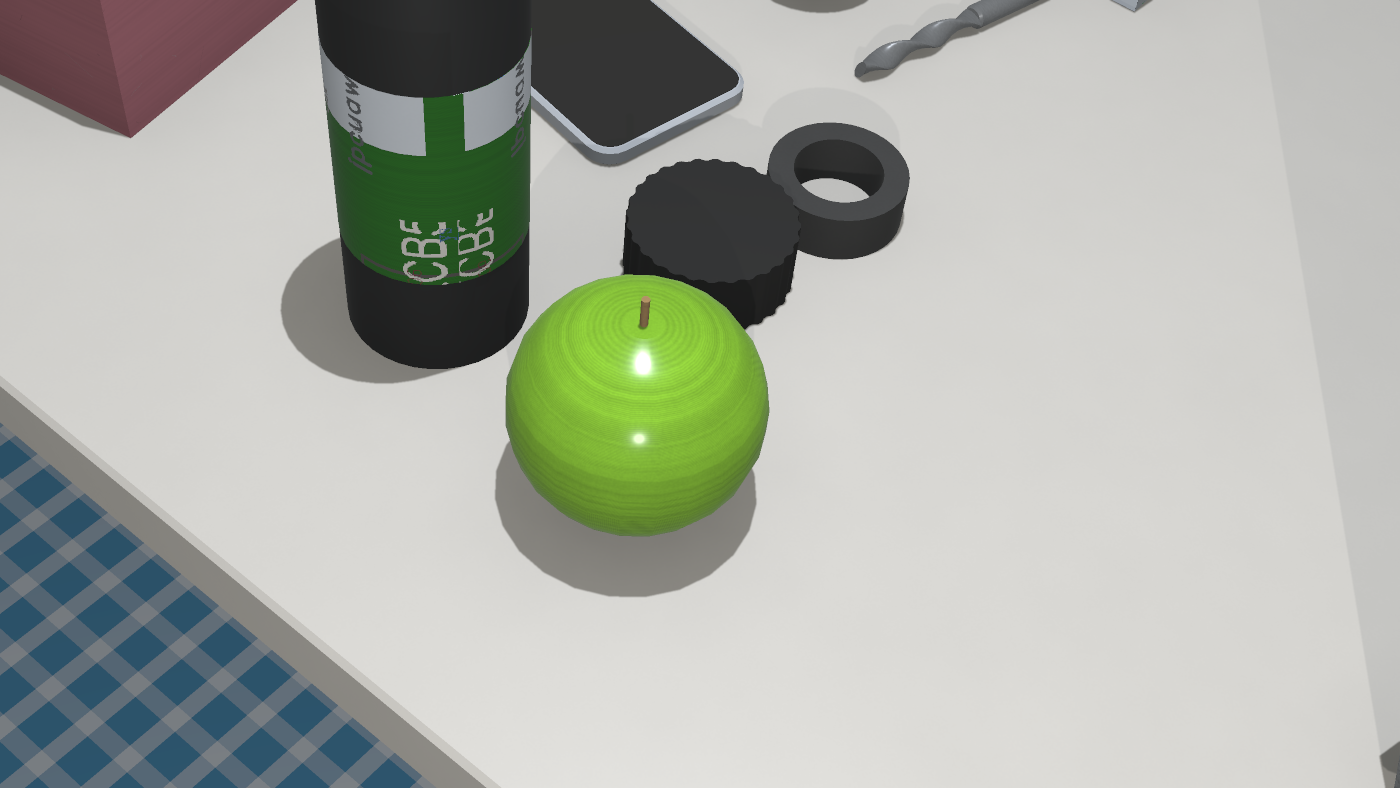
Input: What is the depth value of the cap at pixel x=715, y=234 in millimeters?
Output: Estimated at 591 mm.
Input: Determine the additional camera distance of the spot at pixel x=631, y=180 over the spot at pixel x=674, y=445. Measure in millimeters.
Output: I'd say 148 mm.
Input: Give me the direct distance from the spot at pixel x=674, y=445 to the cap at pixel x=715, y=234. Measure in millimeters.
Output: I'd say 120 mm.
Input: Okay, the spot at pixel x=834, y=112 versus the spot at pixel x=380, y=497: which one's closer to the camera?
Output: It looks like the spot at pixel x=380, y=497 is nearer.
Input: Depth estimate for the spot at pixel x=201, y=33, please. Measure in millimeters.
Output: Somewhere near 643 mm.
Input: what depth is the spot at pixel x=855, y=85 at
Measure in millimeters.
Output: Somewhere near 683 mm.
Input: Measure the straight-line distance from the spot at pixel x=834, y=112 to the spot at pixel x=1083, y=29. Measure in millimeters.
Output: ~120 mm
